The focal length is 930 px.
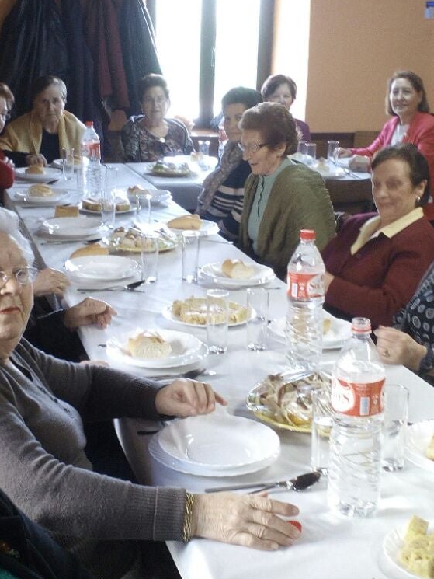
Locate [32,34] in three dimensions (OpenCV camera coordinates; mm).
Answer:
(-1365, -1881, 6838)

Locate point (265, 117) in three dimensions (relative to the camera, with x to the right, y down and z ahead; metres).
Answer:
(0.19, -0.68, 3.70)

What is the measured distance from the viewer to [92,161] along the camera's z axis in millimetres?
4917

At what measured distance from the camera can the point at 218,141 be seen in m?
6.49

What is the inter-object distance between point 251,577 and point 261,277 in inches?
67.4

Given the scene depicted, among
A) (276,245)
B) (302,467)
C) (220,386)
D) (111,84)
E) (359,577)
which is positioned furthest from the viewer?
(111,84)

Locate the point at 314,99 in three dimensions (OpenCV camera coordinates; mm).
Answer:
(810, -1575, 7679)

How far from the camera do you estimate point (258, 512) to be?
1.57 m

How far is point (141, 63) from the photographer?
7.17m

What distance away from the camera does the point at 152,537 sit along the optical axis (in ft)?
5.27

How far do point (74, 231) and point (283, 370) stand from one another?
1.81 m

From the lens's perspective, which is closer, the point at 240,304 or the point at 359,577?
the point at 359,577

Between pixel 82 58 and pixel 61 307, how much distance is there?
4389 millimetres

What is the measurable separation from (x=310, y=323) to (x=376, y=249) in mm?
837

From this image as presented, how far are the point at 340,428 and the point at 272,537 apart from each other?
0.26m

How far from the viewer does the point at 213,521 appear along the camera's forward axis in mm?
1573

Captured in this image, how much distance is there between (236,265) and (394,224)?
0.56 m

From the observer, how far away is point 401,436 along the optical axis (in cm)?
182

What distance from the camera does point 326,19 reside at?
7541 millimetres

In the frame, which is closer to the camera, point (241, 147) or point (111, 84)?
point (241, 147)

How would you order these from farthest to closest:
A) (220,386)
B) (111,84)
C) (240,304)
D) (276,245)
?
(111,84), (276,245), (240,304), (220,386)

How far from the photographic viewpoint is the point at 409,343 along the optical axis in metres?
2.37
